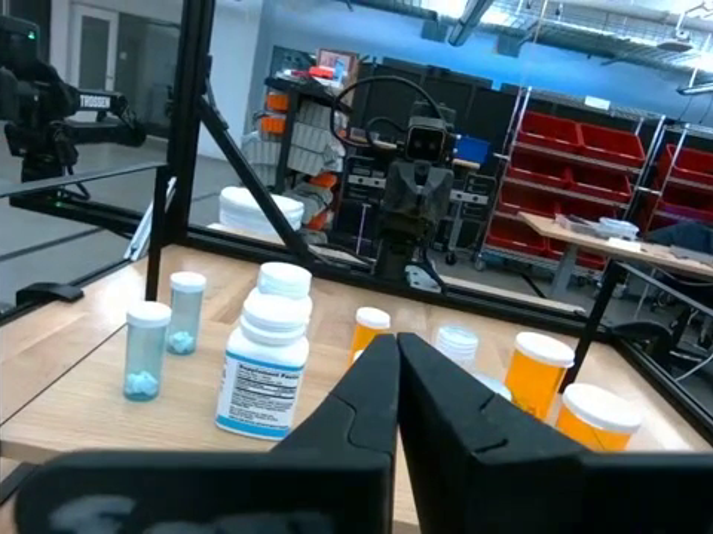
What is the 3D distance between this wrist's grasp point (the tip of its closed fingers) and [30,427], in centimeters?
26.0

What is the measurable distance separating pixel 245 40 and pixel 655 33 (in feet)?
12.233

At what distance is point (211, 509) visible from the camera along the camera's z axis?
0.116 ft

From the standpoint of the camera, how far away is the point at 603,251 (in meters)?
2.597

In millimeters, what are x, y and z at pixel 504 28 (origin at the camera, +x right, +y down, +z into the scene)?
(1377, -2225, 4498)

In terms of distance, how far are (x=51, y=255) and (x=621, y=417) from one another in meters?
3.153

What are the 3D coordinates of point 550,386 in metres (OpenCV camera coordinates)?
(0.151, 0.093, 0.374)

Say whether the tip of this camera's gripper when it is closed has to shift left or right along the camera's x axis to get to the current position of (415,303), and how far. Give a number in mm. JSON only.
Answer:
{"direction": "right", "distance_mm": 83}

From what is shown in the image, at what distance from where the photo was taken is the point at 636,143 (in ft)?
14.088

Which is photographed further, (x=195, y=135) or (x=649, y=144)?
(x=649, y=144)

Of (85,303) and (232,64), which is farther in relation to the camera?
(232,64)

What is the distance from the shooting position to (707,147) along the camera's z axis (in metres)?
4.459

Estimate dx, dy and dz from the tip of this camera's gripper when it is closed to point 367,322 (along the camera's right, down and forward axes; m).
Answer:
(0.000, 0.024, 0.260)

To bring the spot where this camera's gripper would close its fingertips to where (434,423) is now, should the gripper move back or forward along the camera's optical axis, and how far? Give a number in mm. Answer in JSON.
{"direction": "back", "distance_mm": 36}

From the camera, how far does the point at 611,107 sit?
4363 mm

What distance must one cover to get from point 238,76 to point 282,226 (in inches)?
165.61

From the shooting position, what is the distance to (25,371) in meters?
0.385

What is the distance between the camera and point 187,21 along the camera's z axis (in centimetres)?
68.4

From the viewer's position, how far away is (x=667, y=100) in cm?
452.9

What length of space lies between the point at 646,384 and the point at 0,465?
701 mm

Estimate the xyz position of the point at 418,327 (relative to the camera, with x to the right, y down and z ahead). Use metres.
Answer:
(0.084, 0.083, 0.663)

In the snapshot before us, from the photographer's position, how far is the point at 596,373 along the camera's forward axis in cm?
64.3

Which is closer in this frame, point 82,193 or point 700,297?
point 82,193

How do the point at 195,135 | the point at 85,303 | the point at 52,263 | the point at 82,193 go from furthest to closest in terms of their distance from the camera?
the point at 52,263, the point at 82,193, the point at 195,135, the point at 85,303

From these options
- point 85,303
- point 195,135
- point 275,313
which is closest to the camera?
point 275,313

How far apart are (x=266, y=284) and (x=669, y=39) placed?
17.552 feet

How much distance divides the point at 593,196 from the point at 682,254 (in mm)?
1609
